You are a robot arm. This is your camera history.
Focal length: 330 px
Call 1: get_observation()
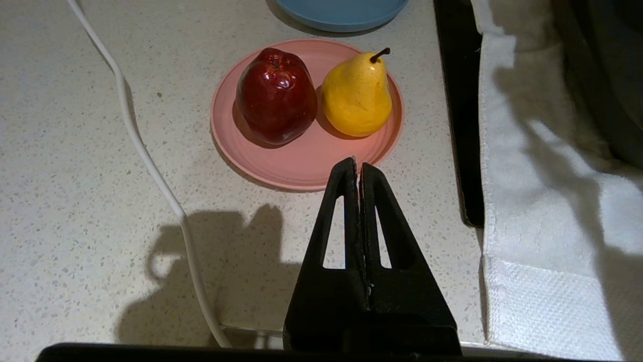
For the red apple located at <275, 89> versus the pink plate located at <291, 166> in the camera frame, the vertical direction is up.
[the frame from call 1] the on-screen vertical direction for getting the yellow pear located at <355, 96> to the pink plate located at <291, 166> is down
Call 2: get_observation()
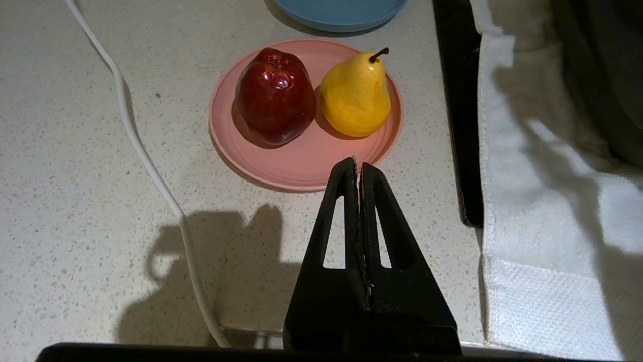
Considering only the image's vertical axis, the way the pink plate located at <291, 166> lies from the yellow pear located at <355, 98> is down.
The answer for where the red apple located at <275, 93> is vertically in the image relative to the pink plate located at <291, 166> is up.
